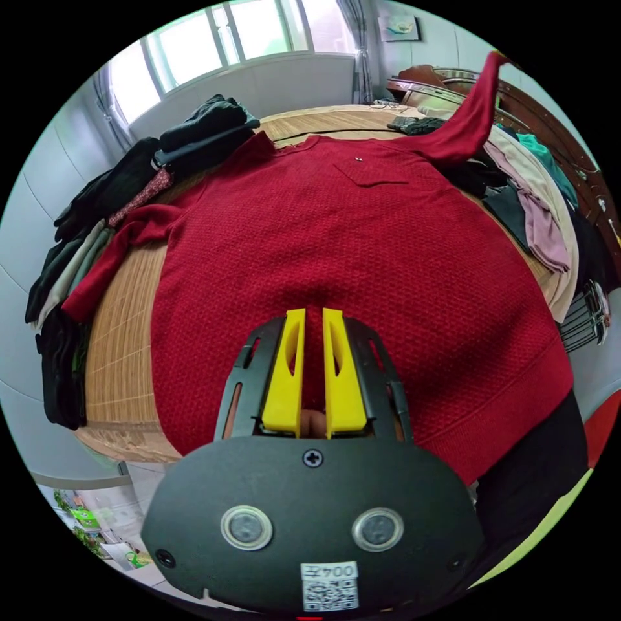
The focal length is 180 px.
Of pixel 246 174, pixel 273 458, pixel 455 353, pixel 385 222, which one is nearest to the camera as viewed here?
pixel 273 458

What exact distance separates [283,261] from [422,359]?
0.229m

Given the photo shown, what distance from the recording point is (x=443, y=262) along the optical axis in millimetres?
229

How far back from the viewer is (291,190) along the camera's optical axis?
34.2cm

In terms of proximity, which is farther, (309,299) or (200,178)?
(200,178)

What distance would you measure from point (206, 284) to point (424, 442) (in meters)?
0.373

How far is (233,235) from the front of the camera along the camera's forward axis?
0.301 m

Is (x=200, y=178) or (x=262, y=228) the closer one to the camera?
(x=262, y=228)

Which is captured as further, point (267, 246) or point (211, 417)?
point (267, 246)

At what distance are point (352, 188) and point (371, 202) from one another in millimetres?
63

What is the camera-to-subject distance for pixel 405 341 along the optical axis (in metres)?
0.195

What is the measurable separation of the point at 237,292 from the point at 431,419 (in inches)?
11.94

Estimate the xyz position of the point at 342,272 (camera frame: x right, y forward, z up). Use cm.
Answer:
(4.0, 24.1, 6.0)

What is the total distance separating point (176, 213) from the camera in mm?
348

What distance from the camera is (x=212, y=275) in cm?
26.8

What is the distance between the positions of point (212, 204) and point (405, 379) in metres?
0.532

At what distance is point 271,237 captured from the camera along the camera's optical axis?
0.286m

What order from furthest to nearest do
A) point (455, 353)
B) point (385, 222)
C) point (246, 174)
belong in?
point (246, 174), point (385, 222), point (455, 353)

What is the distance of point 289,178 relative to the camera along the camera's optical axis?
36.7 cm

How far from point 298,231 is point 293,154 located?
39.4 cm

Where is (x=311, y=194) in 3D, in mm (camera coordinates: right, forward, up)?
(-4, 325, 252)

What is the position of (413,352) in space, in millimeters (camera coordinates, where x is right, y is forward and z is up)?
(115, 189, -42)

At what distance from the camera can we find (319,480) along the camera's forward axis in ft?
0.135
